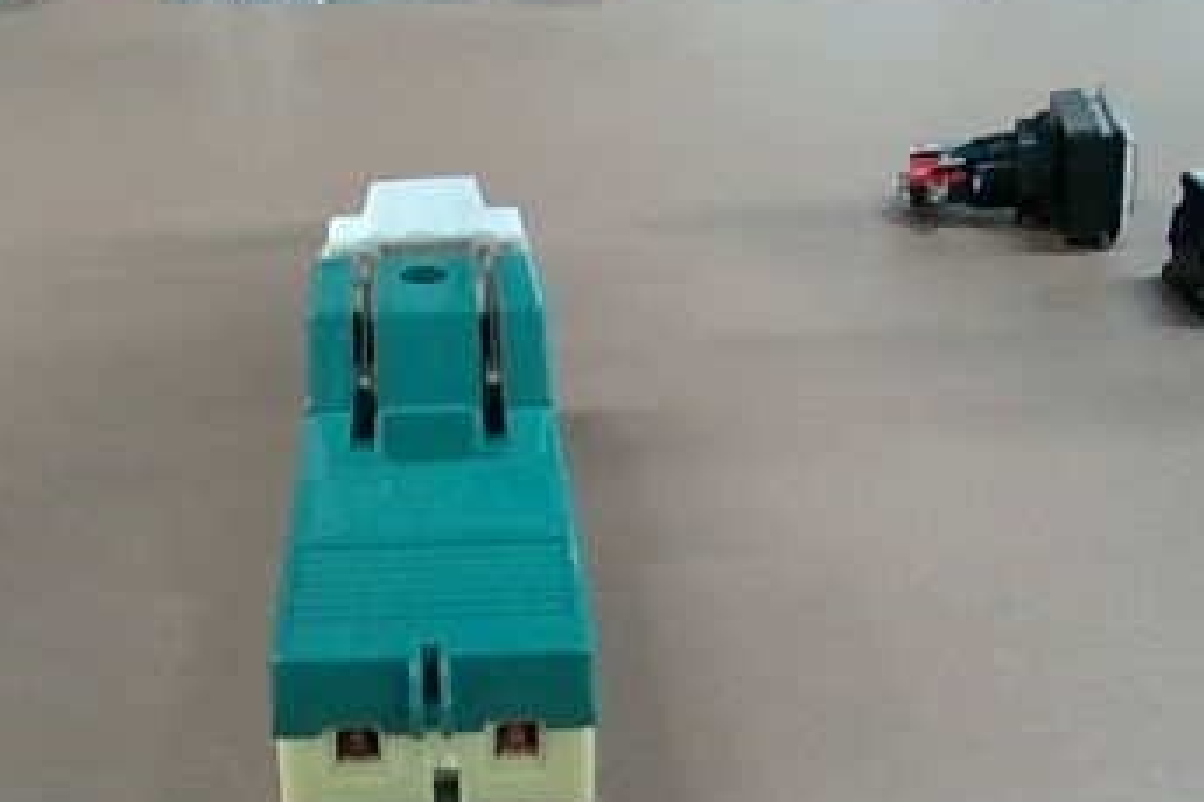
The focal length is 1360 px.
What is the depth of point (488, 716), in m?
0.181
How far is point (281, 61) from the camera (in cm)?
59.1
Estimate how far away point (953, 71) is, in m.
0.571
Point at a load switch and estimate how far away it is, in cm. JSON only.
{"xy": [432, 565], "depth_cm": 19.3}
